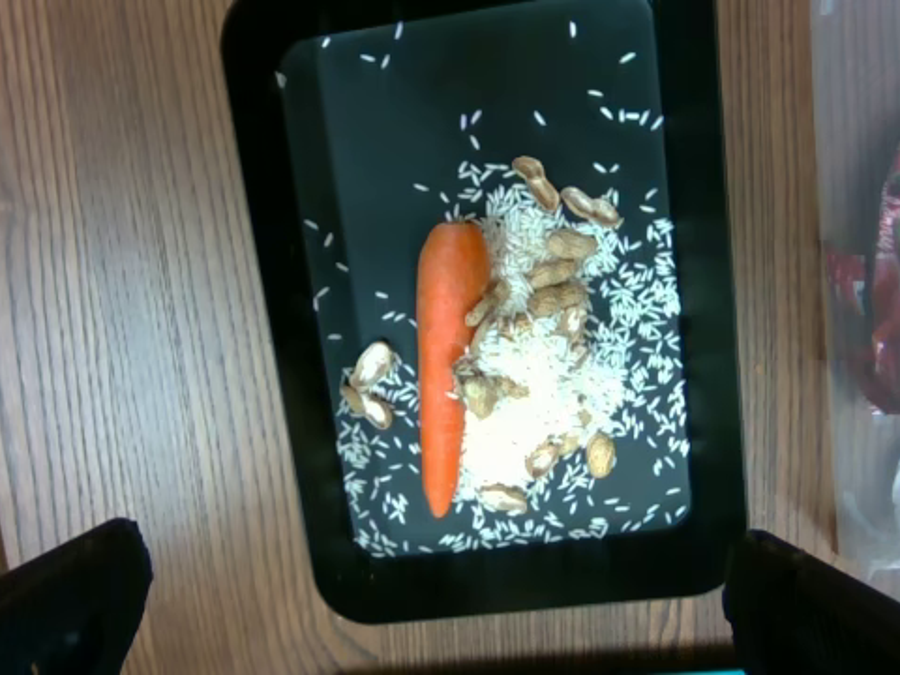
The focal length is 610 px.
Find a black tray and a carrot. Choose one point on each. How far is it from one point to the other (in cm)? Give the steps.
Black tray: at (664, 563), depth: about 29.5 cm
Carrot: at (456, 265), depth: about 25.5 cm
Offset across the image: about 17.3 cm
Depth offset = 29.5 - 25.5 = 4.0 cm
Straight-line distance = sqrt(offset across the image^2 + depth offset^2) = sqrt(17.3^2 + 4.0^2) = 17.8 cm
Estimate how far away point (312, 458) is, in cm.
29.3
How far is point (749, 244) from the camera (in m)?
0.274
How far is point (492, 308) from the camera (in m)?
0.261
